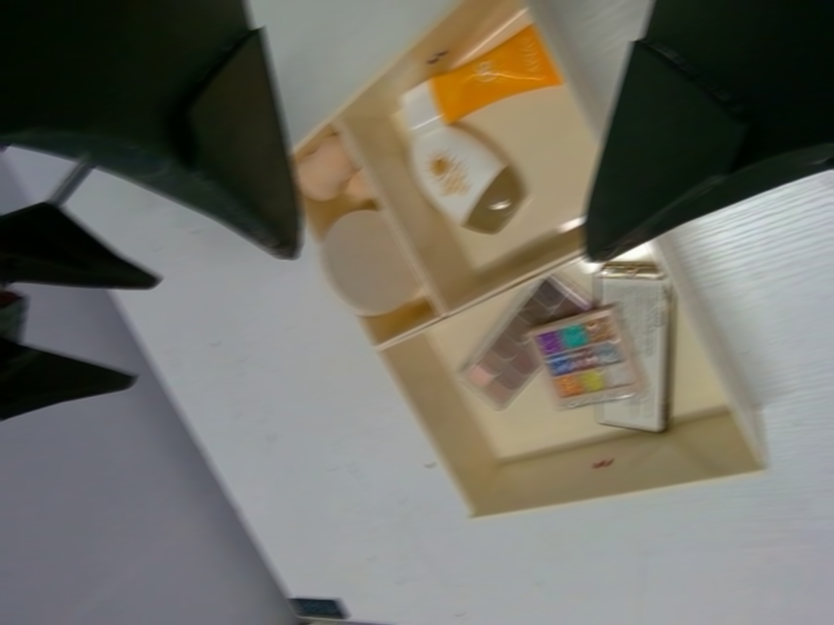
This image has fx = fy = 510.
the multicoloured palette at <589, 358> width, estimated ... 69 mm
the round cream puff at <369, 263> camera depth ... 413 mm
